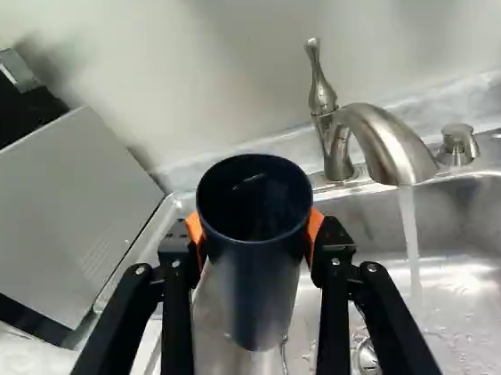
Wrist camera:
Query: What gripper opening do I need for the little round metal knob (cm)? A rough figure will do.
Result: 6 cm.
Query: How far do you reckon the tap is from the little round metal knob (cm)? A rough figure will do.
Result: 28 cm.
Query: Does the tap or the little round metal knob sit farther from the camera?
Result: The little round metal knob.
